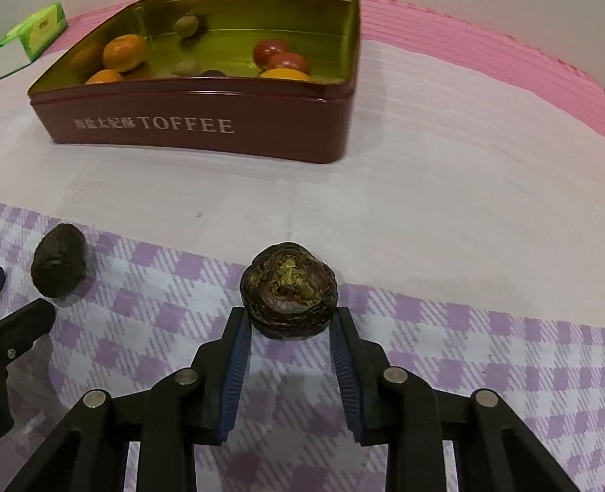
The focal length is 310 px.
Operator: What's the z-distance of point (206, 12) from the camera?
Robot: 23.8 centimeters
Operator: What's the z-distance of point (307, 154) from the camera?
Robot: 16.6 centimeters
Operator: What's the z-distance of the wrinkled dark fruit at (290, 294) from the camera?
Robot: 11.2 centimeters
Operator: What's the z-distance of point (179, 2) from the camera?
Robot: 22.6 centimeters
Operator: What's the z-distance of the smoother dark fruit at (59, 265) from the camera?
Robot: 11.1 centimeters
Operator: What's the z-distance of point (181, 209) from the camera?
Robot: 15.5 centimeters
